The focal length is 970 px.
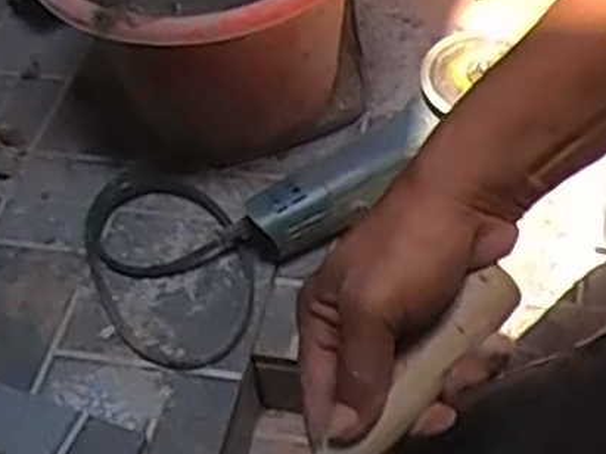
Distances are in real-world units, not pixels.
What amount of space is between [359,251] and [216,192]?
0.44m

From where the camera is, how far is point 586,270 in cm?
77.7

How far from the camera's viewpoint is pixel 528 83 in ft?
1.42

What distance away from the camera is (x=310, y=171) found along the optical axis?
0.79 meters

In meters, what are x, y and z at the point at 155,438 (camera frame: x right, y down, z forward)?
(-0.105, 0.152, 0.702)

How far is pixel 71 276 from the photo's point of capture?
2.684 ft

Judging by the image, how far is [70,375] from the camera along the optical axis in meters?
0.75

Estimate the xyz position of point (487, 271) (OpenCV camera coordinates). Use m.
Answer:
(0.088, 0.021, 0.454)

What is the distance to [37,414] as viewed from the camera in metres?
0.71

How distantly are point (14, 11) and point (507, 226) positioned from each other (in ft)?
2.44

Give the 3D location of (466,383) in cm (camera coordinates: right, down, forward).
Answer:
(7.7, 7.4, 44.9)

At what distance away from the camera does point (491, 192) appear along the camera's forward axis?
44.0 cm

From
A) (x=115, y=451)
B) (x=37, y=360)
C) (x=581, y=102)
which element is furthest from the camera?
(x=37, y=360)

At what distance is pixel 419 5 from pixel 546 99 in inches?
23.91

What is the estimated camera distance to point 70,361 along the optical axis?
760mm

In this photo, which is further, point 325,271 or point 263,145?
point 263,145

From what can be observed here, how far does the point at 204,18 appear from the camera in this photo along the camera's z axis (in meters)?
0.71

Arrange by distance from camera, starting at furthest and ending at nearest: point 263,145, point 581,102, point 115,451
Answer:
point 263,145 → point 115,451 → point 581,102

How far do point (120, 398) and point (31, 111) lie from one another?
0.34 metres

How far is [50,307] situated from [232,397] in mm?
179

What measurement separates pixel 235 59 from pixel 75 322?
9.55 inches

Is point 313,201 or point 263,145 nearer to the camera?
point 313,201

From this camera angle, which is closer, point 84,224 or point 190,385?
point 190,385
